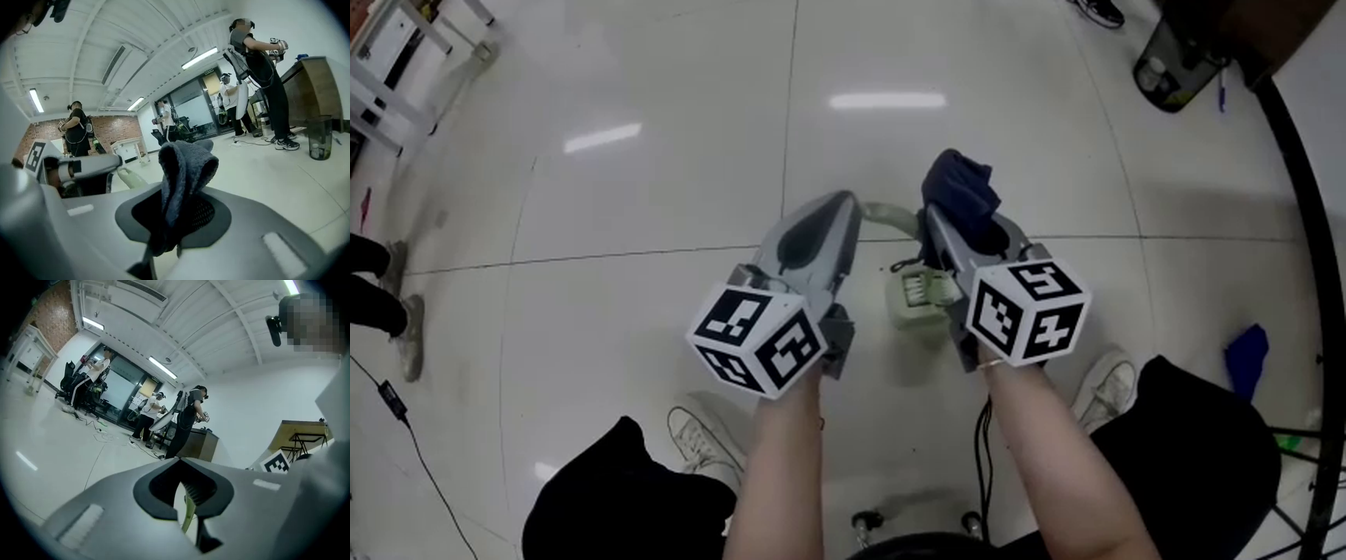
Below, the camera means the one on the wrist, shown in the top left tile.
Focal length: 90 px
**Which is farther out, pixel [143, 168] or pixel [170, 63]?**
Pixel [170, 63].

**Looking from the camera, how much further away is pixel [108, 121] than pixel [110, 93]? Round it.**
Approximately 3 feet.

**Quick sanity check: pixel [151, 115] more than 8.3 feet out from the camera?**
Yes.

